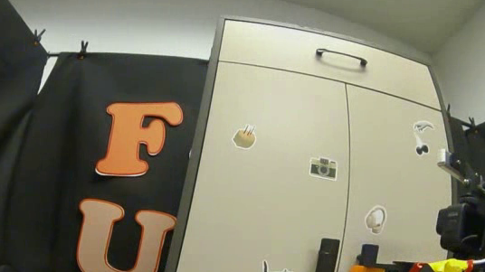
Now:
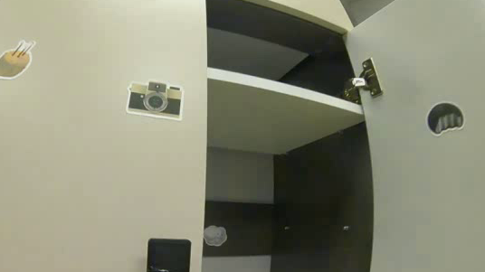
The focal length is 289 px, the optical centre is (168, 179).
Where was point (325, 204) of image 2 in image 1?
hidden
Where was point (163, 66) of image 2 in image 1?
[326, 147]
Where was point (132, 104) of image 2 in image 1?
[312, 171]
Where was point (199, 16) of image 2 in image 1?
[344, 111]
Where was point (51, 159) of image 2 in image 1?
[272, 198]
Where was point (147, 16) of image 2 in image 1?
[315, 111]
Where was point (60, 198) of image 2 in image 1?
[276, 218]
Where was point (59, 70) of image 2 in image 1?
[273, 147]
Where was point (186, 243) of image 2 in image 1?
[337, 243]
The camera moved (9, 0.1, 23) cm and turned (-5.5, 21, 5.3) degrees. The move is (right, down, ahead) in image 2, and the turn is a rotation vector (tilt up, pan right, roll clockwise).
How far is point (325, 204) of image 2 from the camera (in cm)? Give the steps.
Same point in image 1: hidden, so can't triangulate
Depth ≈ 41.5 cm
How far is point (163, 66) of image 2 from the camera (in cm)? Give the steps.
Same point in image 1: (326, 147)
Lens distortion: too large to triangulate
Depth ≈ 25.1 cm
